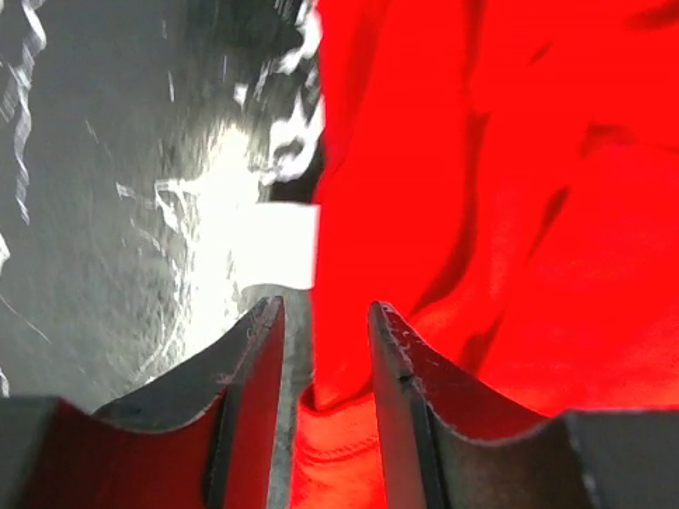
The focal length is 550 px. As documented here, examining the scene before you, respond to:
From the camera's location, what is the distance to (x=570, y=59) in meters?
0.160

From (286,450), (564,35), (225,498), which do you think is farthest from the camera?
(286,450)

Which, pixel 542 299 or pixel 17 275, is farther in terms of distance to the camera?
pixel 17 275

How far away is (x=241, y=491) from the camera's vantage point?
0.242 ft

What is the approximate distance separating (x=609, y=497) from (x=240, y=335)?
0.087 meters

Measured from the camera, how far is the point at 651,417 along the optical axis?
3.4cm

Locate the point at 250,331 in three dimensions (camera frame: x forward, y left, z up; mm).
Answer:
(114, 19, -16)

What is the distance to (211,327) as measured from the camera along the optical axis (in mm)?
200

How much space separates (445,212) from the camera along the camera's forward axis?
0.170 m

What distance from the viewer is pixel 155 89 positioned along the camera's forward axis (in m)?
0.172

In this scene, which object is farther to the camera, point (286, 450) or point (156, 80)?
point (286, 450)

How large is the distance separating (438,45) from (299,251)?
3.14 inches

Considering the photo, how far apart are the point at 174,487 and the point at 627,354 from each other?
166 millimetres

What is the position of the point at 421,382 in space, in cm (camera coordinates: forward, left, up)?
(8.8, -1.3, -2.0)

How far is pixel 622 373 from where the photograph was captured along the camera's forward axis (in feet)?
0.587

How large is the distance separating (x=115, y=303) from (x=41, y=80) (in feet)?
0.261

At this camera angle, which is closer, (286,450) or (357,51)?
(357,51)

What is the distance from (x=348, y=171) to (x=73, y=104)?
9.3 cm

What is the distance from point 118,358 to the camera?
0.205 metres

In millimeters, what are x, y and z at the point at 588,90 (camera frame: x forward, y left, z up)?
(162, -74, 49)

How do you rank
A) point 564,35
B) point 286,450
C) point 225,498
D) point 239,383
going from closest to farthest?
point 225,498
point 239,383
point 564,35
point 286,450

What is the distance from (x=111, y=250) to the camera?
191 millimetres

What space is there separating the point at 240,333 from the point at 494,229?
9.1 cm
